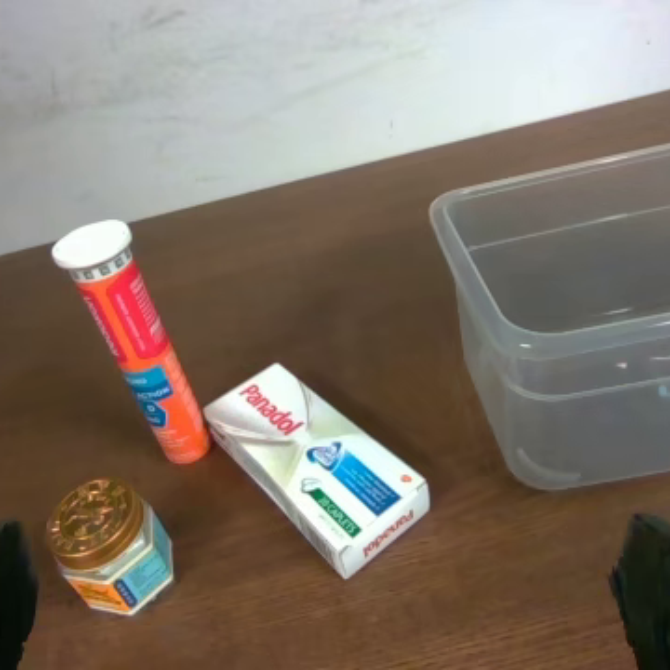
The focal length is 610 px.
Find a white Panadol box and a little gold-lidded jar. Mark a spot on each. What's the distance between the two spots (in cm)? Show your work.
White Panadol box: pixel (348, 492), depth ≈ 26.7 cm
Little gold-lidded jar: pixel (108, 538), depth ≈ 24.3 cm
Gap across the image ≈ 9.8 cm
Depth gap = 26.7 − 24.3 = 2.4 cm
Total distance = √(gap across the image² + depth gap²) = √(9.8² + 2.4²) = 10.1 cm
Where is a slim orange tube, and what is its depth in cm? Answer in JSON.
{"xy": [92, 252], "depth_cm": 25.5}
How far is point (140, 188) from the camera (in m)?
0.61
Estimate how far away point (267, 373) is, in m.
0.34
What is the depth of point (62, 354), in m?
0.44
